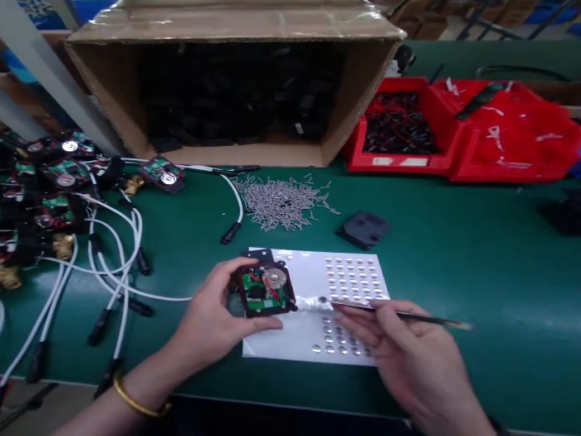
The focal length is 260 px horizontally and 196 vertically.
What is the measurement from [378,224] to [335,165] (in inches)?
6.88

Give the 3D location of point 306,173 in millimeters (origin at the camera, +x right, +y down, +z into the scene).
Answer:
(30, -111, 488)

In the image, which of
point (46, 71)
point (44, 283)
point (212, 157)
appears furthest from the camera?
point (212, 157)

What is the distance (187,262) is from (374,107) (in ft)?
1.605

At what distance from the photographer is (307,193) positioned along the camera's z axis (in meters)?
0.462

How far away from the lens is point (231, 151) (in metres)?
0.492

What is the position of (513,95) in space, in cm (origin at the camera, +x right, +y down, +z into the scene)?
(38.2, -28.7, 50.1)

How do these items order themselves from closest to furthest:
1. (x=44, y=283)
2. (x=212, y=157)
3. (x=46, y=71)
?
(x=46, y=71)
(x=44, y=283)
(x=212, y=157)

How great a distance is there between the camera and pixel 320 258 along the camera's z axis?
40.2 cm

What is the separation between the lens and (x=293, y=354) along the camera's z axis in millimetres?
334

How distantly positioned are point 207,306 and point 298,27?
40.6cm

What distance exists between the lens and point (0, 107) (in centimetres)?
29.4

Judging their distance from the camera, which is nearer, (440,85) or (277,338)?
(277,338)

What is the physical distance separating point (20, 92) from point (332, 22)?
0.499 metres

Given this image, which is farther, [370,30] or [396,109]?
[396,109]

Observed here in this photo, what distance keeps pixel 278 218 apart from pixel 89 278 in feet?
0.983

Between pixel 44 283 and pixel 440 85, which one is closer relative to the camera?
pixel 44 283

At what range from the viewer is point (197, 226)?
0.396m

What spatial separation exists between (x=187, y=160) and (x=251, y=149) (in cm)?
13.6

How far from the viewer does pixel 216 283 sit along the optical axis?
0.266 m

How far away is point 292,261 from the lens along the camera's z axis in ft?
1.282

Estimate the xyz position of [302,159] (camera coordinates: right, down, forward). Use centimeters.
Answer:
(2.4, -15.2, 50.4)

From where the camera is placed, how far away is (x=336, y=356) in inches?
13.47
